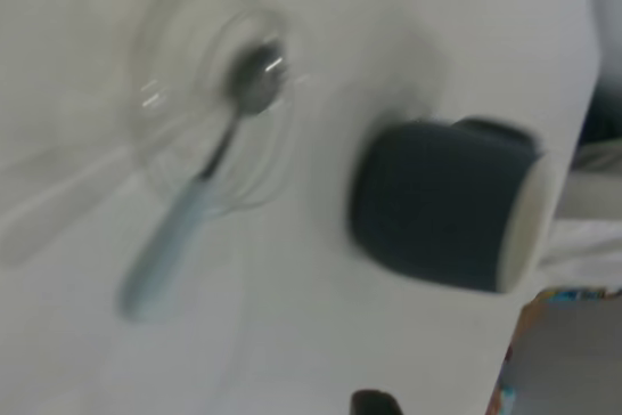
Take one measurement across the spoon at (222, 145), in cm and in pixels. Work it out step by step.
True span ≈ 13.1 cm
Edges: (136, 318), (274, 42)
Span in pixels = √((274 - 136)² + (318 - 42)²) = 309 px
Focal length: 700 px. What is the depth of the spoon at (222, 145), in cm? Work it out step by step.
Distance = focal length × true span / span in pixels = 700 × 13.1 / 309 = 29.7 cm
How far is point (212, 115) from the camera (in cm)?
28.0
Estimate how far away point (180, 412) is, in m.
0.324
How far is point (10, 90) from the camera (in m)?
0.205
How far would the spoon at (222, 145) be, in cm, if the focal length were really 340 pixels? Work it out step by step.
Distance = focal length × true span / span in pixels = 340 × 13.1 / 309 = 14.4 cm
